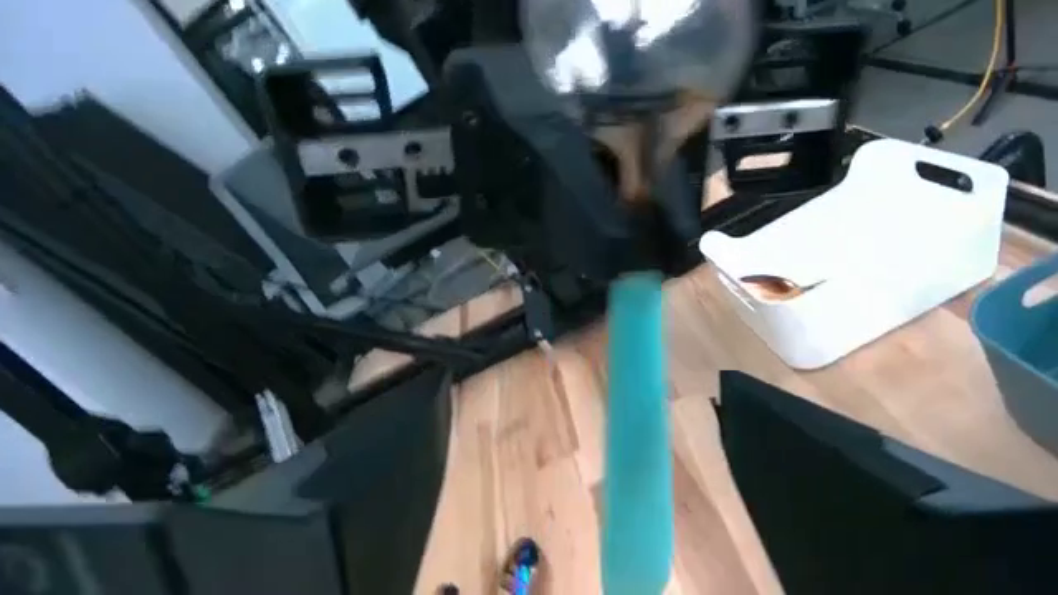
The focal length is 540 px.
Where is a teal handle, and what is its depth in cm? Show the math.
Pixel: (637, 485)
Edges: (607, 433), (668, 433)
Span in pixels = 668 − 607 = 61 px
Physical span ≈ 1.5 cm
Distance = focal length × physical span ÷ span in pixels = 540 × 1.5 ÷ 61 = 13.3 cm
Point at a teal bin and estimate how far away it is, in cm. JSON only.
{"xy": [1015, 329], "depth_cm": 31.7}
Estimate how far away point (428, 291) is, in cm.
301.3
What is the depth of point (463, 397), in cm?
62.4
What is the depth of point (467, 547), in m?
0.451
